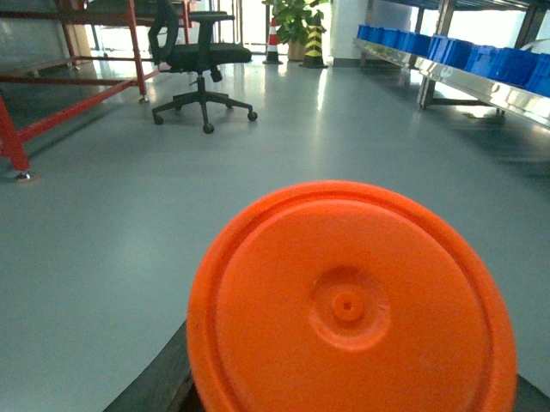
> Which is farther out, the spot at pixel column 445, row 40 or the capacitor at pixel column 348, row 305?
The spot at pixel column 445, row 40.
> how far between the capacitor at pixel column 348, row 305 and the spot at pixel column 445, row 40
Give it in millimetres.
Roughly 2531 millimetres.
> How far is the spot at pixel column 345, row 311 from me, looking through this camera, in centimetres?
Roughly 7 centimetres.
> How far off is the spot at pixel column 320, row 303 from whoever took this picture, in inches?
Roughly 3 inches.
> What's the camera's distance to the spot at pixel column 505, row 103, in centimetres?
Roughly 155 centimetres.
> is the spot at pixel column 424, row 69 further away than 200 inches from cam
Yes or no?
No.
